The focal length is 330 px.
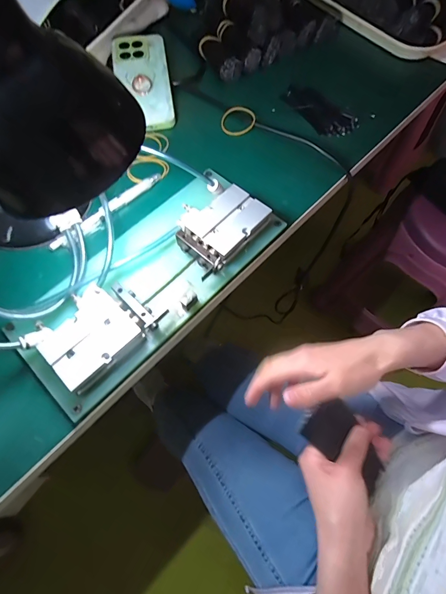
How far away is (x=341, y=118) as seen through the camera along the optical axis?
0.432 meters

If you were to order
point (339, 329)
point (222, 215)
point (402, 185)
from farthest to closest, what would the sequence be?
point (339, 329)
point (402, 185)
point (222, 215)

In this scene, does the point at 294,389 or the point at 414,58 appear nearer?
the point at 294,389

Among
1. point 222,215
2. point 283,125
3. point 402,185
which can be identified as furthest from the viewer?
point 402,185

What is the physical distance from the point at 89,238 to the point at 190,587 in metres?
1.014

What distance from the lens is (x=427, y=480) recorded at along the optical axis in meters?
0.287

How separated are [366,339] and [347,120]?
0.297 metres

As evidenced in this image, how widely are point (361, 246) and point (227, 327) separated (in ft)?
1.532

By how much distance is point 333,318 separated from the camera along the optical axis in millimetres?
998

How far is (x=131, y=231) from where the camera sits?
0.349m

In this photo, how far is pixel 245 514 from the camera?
0.443 metres

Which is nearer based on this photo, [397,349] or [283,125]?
[397,349]

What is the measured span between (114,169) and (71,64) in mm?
57

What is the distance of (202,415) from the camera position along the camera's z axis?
514 mm

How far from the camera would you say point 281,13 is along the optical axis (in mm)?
453

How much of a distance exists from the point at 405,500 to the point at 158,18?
0.728 metres

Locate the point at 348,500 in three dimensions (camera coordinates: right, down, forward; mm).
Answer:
(114, 185, 297)

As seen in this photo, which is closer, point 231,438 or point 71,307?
point 71,307

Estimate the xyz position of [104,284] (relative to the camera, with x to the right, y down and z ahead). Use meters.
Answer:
(-0.113, -0.011, 0.312)

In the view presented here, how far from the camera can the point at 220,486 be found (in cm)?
46.5

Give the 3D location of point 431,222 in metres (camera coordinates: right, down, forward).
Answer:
(0.431, -0.155, 0.679)

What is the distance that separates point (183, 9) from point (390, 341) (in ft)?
1.992

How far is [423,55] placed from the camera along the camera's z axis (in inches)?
18.54
